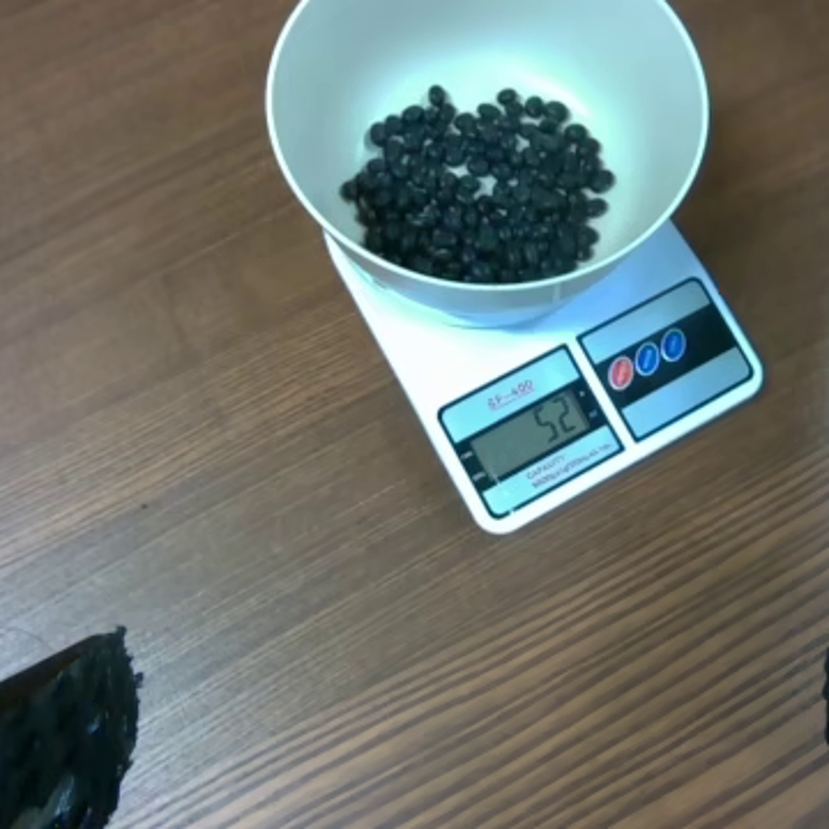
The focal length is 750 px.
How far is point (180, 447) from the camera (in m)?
0.341
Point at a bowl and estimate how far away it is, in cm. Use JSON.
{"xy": [597, 56], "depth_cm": 33.4}
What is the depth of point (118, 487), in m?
0.334
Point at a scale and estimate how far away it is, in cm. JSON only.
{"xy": [560, 394], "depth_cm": 33.6}
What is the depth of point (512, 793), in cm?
30.9
